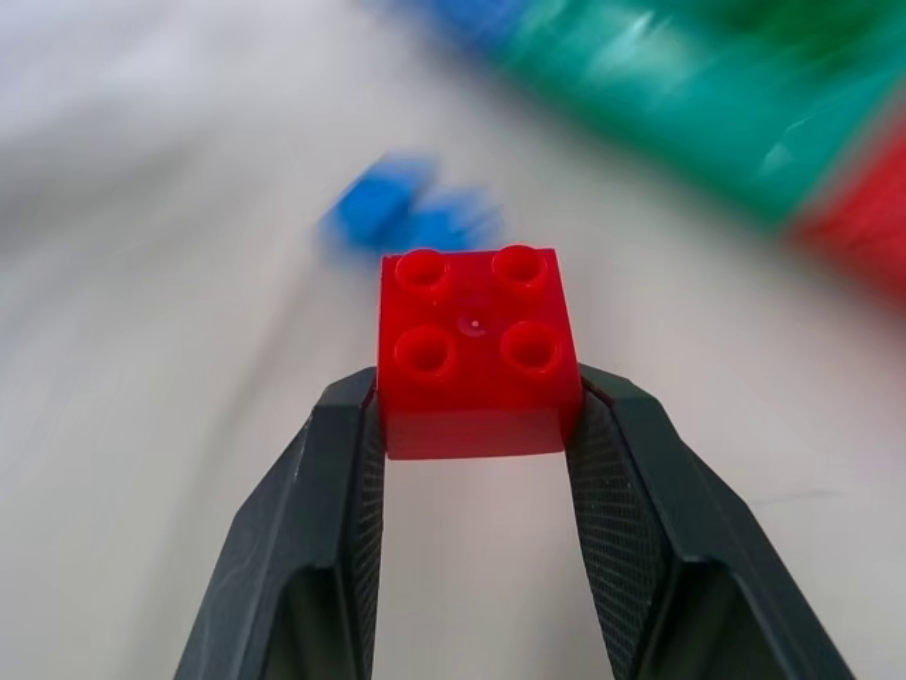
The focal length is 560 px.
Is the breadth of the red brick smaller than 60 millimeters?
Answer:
Yes
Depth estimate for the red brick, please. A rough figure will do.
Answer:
Approximately 86 millimeters
